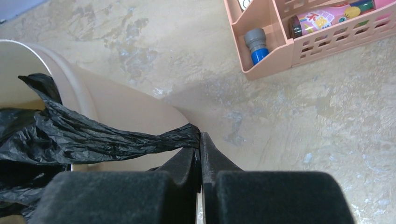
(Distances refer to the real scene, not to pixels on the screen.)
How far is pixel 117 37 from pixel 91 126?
1.301ft

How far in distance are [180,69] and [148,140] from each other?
0.281 meters

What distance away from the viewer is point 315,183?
3.3 centimetres

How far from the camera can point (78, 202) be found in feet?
0.103

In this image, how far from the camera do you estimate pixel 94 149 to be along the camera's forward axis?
126 millimetres

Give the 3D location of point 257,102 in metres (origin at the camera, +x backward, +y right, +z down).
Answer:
(-0.327, 0.089, -0.022)

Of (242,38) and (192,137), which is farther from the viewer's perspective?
(242,38)

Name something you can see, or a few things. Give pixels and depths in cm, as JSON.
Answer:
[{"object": "bag", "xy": [88, 137], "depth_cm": 12.7}]

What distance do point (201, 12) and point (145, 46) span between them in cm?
13.5

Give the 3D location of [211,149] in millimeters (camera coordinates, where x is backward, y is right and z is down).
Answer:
(-107, 5, 18)

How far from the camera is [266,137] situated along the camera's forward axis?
0.315 metres

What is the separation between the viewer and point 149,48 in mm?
420

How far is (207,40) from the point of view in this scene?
1.223 ft

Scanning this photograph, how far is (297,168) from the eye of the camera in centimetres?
29.4

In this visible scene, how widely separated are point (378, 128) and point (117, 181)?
1.110 feet

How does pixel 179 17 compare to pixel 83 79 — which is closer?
pixel 83 79

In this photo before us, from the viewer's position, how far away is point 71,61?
50.6 centimetres

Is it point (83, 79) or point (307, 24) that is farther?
point (307, 24)
